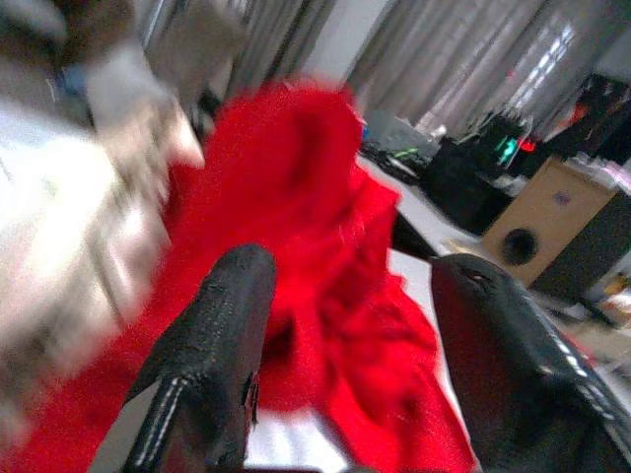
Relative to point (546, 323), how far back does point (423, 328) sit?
The range offset of point (423, 328) beyond point (546, 323) is 24.1 cm.
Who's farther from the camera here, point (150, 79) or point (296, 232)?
Between point (150, 79) and point (296, 232), the more distant from the lens is point (150, 79).
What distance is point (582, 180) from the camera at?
From where the picture was taken, point (582, 180) is about 105.3 cm away.
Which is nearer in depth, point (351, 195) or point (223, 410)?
Of the two, point (351, 195) and point (223, 410), the one nearest the camera is point (223, 410).
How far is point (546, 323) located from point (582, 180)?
The segment joining point (546, 323) and point (582, 180) has a length of 119.0 cm.
